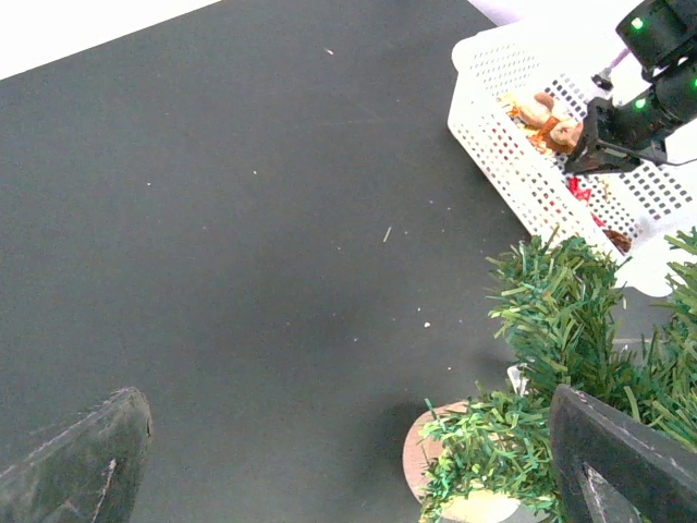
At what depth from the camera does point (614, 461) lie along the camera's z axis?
7.1 centimetres

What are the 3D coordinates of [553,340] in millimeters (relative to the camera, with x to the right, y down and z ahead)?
(93, 35, 193)

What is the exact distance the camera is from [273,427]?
1.190 feet

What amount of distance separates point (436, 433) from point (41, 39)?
0.52 metres

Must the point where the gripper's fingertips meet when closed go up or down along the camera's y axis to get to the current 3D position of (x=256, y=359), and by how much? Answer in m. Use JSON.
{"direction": "down", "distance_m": 0.051}

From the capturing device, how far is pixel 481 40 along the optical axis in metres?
0.49

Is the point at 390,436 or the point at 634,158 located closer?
the point at 390,436

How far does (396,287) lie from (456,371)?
0.10 m

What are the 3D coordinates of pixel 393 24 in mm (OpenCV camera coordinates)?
(65, -355, 628)

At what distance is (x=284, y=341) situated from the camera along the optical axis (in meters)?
0.40

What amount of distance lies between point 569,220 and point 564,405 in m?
0.41

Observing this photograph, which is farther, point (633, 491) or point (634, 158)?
point (634, 158)

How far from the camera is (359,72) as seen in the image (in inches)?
22.30

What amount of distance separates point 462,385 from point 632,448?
0.38 m

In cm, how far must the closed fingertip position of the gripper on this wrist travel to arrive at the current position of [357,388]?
31.1

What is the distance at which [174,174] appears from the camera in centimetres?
43.4

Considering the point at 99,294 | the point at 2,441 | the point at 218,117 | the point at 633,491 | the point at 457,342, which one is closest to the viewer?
the point at 633,491

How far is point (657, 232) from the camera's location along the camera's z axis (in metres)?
0.56

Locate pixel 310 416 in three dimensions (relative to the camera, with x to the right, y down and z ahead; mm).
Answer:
(-34, 134, 374)

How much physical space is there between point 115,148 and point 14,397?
243 mm

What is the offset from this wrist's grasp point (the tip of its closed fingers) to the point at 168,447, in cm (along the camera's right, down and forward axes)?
(-14.5, 11.2, 24.0)

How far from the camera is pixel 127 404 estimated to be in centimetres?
8.5

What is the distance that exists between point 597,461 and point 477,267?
1.394 ft

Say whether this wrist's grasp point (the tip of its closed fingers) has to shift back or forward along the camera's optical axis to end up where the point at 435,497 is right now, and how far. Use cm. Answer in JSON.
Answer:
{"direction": "forward", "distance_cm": 8.8}

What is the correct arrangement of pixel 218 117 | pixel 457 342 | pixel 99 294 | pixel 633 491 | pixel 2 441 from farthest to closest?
1. pixel 218 117
2. pixel 457 342
3. pixel 99 294
4. pixel 2 441
5. pixel 633 491

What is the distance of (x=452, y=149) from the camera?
1.815 feet

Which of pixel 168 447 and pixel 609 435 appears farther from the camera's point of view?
pixel 168 447
